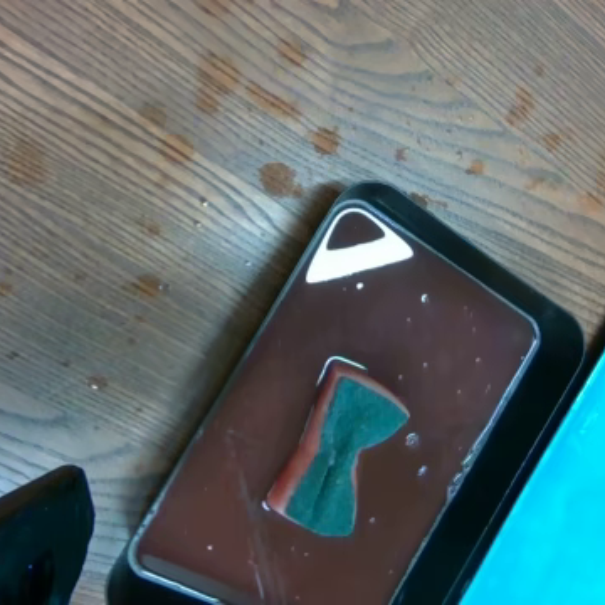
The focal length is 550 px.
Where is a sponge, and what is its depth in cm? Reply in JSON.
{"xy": [341, 452], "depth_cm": 32.3}
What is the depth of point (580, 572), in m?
0.41
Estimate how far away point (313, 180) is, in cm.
32.3
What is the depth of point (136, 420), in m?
0.31
